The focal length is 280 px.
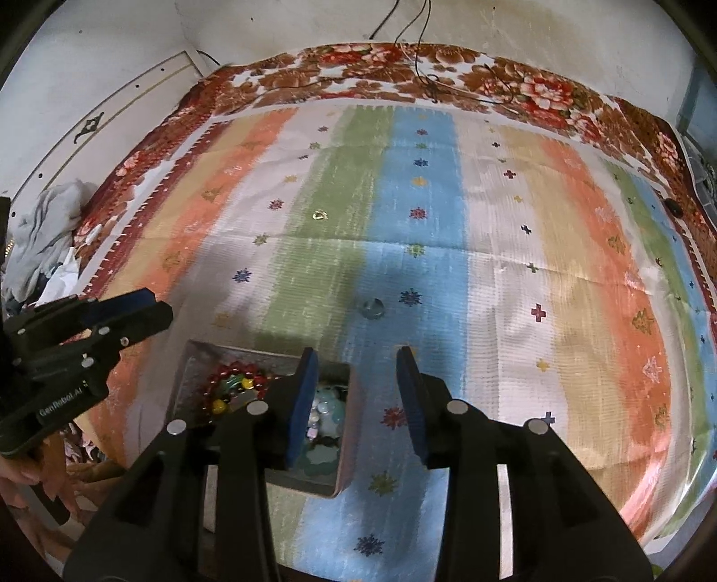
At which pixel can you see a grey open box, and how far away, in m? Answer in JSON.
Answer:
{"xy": [193, 363], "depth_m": 0.194}

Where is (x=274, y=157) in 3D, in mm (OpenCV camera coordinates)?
(-145, -229, 423)

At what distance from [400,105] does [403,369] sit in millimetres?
590

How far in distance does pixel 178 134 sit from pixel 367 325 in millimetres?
768

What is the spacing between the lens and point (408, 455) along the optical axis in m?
0.19

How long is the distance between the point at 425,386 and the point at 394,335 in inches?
6.29

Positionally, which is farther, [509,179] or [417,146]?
[417,146]

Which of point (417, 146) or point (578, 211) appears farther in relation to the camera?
point (417, 146)

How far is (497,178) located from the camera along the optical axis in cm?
35.1

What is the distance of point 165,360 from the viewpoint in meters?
0.24

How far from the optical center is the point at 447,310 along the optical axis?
0.26 metres

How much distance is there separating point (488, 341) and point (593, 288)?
180mm

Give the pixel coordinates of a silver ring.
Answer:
(372, 308)

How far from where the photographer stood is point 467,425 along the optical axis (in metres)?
0.07

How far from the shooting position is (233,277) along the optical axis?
298 mm

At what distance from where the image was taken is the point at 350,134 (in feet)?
1.45

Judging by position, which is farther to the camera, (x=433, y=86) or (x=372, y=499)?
(x=433, y=86)

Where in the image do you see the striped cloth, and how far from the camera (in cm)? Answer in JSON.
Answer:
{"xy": [560, 269], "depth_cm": 26.8}

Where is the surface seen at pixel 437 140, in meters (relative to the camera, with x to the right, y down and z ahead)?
(0.138, -0.262, 0.418)

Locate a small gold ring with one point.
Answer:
(319, 216)

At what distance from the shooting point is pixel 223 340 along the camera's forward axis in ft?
0.85
